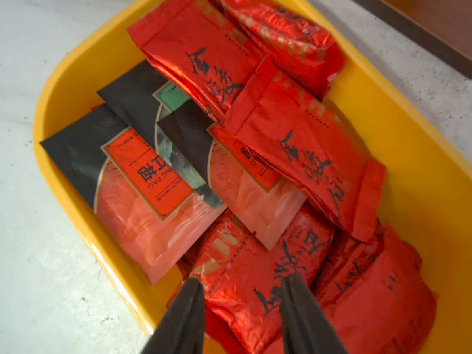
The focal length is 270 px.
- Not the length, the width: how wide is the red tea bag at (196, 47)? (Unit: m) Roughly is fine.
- Close to 0.06 metres.
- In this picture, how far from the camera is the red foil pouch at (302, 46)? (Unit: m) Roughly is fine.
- The red foil pouch at (302, 46) sits about 0.15 metres away.
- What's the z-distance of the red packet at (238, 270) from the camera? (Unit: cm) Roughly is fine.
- Depth: 14 centimetres.
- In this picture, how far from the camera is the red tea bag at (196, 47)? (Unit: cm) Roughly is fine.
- Estimated at 15 centimetres.
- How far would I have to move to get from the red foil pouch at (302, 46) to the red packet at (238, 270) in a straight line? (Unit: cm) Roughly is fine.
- Roughly 12 centimetres.
